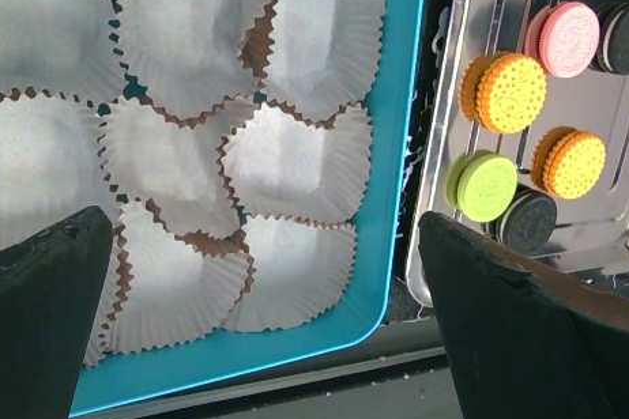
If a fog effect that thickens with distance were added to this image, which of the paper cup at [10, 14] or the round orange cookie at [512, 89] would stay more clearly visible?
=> the paper cup
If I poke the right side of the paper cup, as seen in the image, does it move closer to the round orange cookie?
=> no
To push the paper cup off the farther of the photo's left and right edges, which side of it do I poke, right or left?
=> left
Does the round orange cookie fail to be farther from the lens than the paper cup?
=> no
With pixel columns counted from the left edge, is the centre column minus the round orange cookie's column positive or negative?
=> negative
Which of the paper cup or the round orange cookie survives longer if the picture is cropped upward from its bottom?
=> the paper cup
